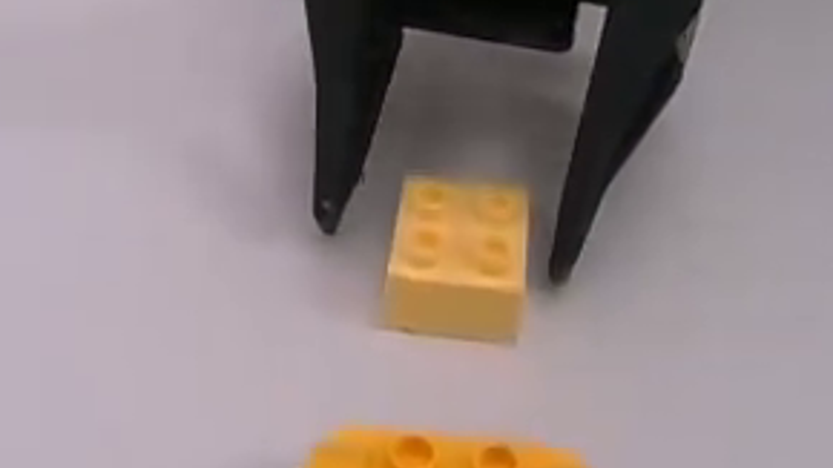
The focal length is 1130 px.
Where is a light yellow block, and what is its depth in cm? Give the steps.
Position in the image: (461, 234)
Opposite edges: (451, 334), (465, 185)
Size in pixels = sqrt((465 - 451)^2 + (334 - 185)^2) = 150 px
Real size ≈ 3.7 cm
Distance from the camera = focal length * real size / size in pixels = 1130 * 3.7 / 150 = 27.9 cm
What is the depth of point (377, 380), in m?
0.259
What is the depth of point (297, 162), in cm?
31.7
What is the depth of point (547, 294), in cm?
28.1
